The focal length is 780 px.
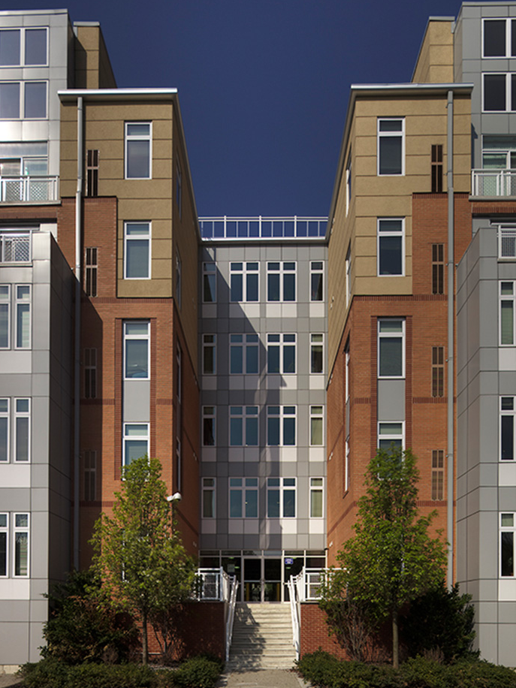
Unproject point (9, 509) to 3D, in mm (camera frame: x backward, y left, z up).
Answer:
(-21108, 6741, -4490)

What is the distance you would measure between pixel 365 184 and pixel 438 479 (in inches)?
379

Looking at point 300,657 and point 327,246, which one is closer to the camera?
point 300,657

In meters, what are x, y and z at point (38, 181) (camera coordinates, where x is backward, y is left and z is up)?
(-26.61, 7.50, 5.56)

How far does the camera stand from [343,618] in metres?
21.0

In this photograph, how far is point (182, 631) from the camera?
850 inches

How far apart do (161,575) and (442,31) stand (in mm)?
21219

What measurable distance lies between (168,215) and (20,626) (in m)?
13.0

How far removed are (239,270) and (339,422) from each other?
32.9 ft

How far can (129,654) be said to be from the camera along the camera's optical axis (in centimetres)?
2129

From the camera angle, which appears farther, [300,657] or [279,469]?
[279,469]

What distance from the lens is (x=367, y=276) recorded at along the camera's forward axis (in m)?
24.8

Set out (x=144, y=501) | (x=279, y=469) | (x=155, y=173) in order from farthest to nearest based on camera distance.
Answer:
(x=279, y=469) → (x=155, y=173) → (x=144, y=501)

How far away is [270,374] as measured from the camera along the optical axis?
35.3 m

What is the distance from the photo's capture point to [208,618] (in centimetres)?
2165

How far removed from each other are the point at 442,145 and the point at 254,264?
12873 millimetres

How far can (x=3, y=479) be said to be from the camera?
2122 centimetres

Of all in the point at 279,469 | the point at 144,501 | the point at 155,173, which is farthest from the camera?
the point at 279,469

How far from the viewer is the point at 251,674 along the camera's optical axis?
20800 millimetres

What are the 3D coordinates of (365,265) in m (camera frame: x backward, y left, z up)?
(-24.81, -3.43, 2.51)

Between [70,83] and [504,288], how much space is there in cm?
1733

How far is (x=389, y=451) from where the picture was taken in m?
23.3

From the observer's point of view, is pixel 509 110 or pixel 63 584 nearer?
pixel 63 584
